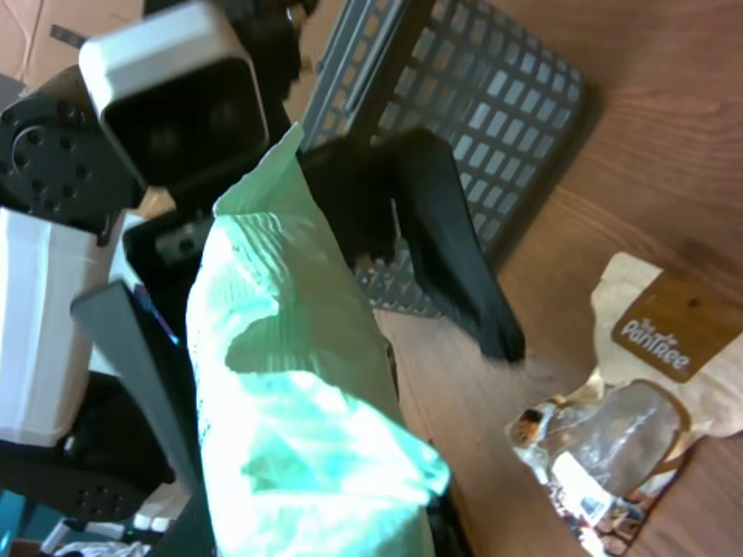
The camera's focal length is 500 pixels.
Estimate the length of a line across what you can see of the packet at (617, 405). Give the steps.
Real span ≈ 20.4 cm
Edge pixels: (537, 477), (732, 304)
Span in pixels = √((732 − 537)² + (477 − 304)²) = 261 px
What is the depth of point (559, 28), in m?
0.69
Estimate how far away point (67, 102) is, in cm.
22.9
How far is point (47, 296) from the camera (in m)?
0.28
